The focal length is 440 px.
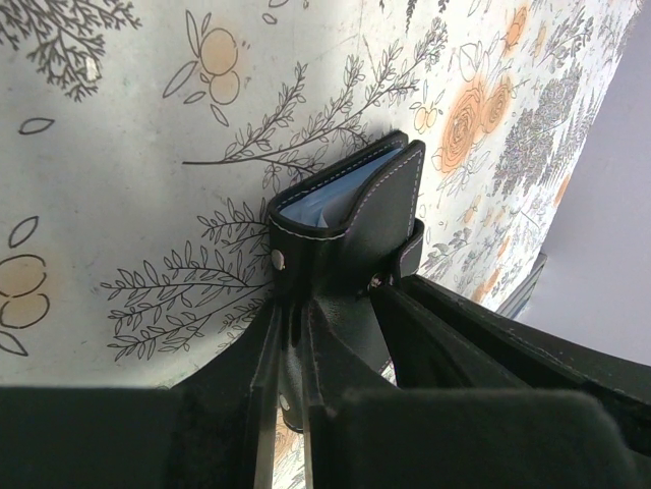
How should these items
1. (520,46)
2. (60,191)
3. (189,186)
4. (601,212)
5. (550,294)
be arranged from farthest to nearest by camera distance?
(550,294), (601,212), (520,46), (189,186), (60,191)

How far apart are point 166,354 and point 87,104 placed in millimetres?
70

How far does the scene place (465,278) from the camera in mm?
339

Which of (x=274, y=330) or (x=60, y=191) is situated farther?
(x=274, y=330)

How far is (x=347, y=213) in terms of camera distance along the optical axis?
0.423 feet

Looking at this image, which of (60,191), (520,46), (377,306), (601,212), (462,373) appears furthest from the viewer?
(601,212)

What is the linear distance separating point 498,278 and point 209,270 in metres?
0.38

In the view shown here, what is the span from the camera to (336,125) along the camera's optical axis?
0.14 m

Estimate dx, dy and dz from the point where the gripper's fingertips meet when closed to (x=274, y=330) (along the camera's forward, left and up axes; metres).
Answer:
(-0.039, 0.001, -0.001)

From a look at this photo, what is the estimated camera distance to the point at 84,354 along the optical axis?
9.7 cm

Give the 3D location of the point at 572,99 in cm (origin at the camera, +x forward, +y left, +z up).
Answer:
(37.6, -20.5, 12.1)

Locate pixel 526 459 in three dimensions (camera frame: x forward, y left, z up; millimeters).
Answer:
(31, -14, -15)

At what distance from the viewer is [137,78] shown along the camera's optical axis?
8.2 centimetres

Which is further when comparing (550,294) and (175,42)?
(550,294)

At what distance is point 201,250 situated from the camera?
114mm

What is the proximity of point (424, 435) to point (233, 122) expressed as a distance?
3.56 inches

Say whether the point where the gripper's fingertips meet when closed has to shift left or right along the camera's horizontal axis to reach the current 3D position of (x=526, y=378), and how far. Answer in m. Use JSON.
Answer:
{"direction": "right", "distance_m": 0.070}

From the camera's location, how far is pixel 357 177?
5.46 inches

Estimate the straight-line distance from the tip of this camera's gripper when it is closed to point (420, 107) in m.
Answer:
0.09

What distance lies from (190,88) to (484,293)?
0.38 m

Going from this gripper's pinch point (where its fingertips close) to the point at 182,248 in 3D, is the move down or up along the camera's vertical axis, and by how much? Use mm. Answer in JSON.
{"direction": "up", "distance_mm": 19}

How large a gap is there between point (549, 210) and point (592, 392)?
1.459 feet

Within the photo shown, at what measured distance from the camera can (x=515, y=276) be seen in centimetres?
51.4

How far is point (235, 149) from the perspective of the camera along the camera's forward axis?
10.9cm

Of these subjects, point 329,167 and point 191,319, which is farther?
point 329,167

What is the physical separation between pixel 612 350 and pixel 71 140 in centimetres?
73.4

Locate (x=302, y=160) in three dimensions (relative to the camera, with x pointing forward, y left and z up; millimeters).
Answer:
(132, 7, 25)
